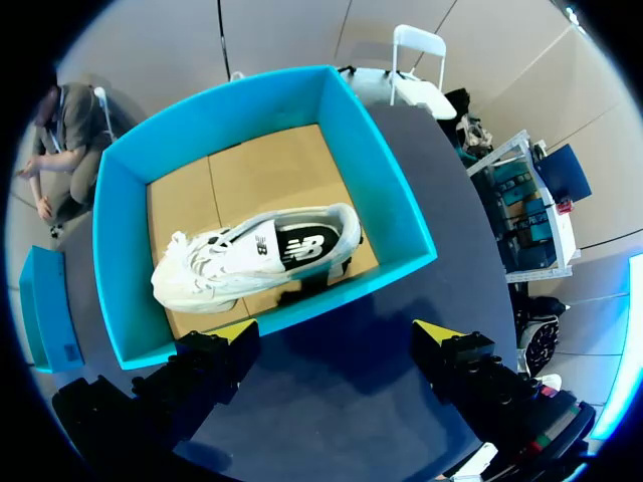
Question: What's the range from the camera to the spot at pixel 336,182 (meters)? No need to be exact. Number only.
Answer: 0.34

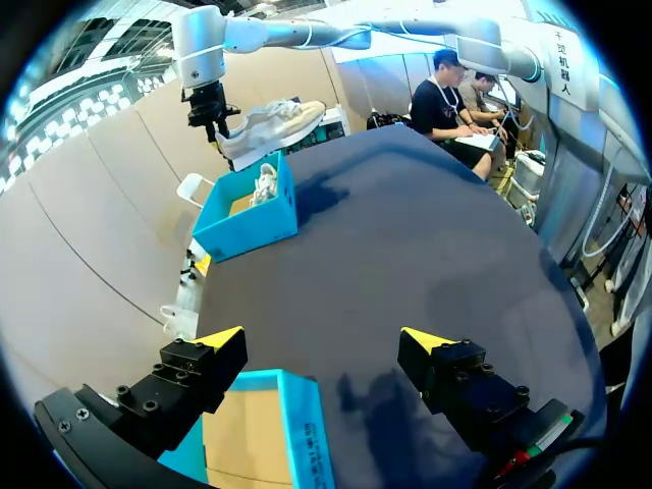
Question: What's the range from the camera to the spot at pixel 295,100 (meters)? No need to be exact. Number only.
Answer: 1.56

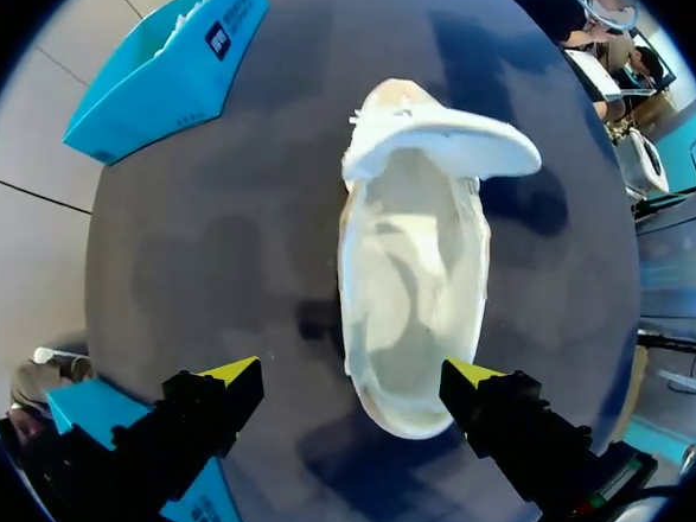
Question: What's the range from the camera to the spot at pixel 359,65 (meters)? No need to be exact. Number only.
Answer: 0.26

